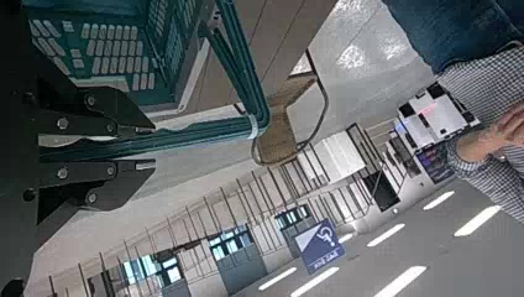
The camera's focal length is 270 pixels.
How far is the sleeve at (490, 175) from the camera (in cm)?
75.4
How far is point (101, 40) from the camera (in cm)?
26.9
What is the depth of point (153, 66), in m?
0.287
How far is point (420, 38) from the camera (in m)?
0.816
